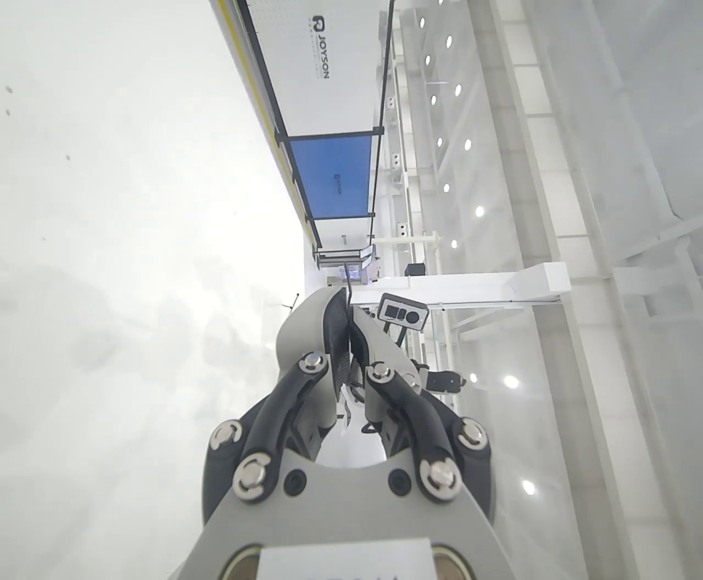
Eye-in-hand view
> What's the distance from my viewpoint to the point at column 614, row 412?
About 2.9 m
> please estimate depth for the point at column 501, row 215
About 4.5 m
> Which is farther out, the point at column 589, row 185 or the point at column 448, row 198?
The point at column 448, row 198
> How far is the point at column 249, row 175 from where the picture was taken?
About 0.4 m
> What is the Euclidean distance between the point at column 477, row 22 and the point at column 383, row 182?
About 3.2 m
